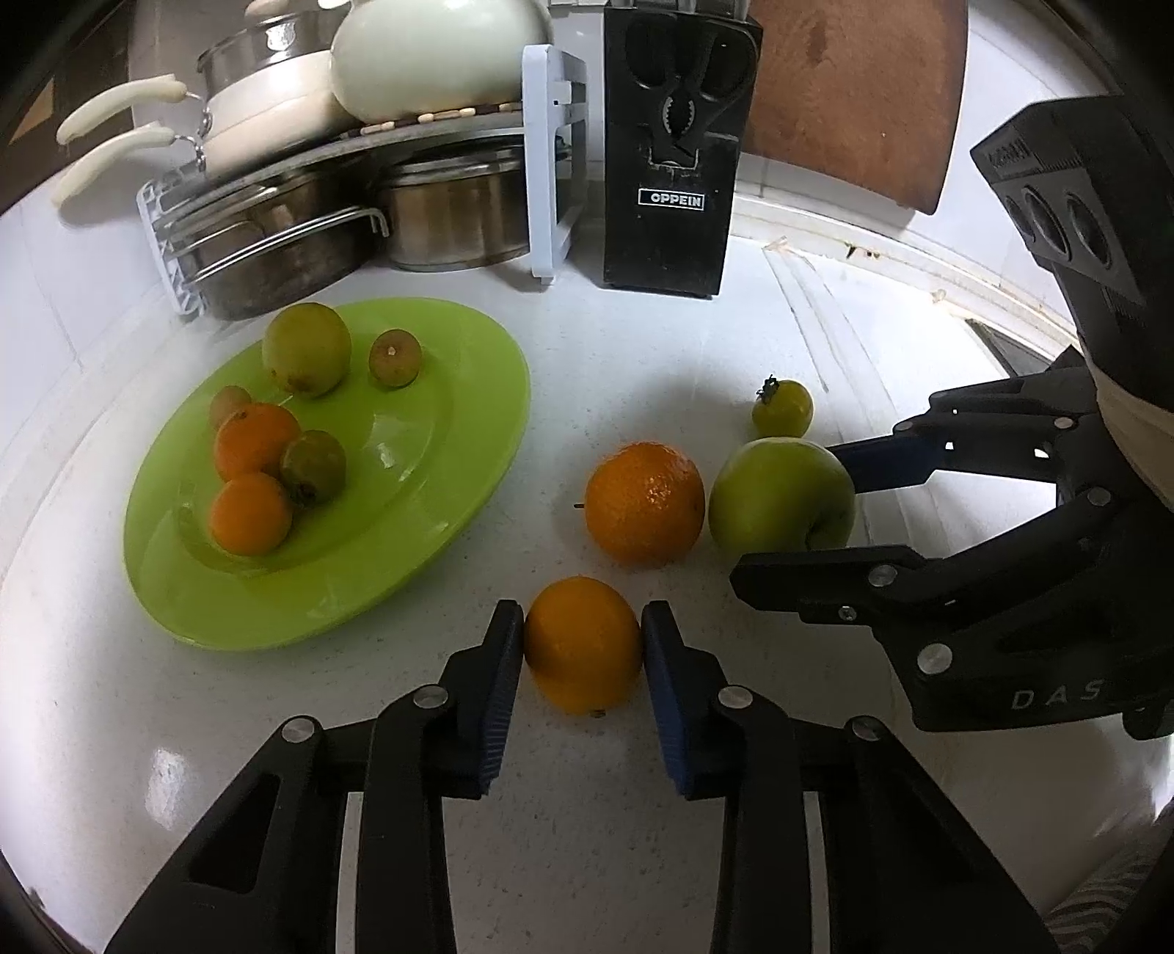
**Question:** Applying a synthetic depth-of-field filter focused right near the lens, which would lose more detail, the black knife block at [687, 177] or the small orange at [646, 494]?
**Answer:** the black knife block

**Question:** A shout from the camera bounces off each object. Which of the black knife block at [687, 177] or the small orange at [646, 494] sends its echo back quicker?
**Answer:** the small orange

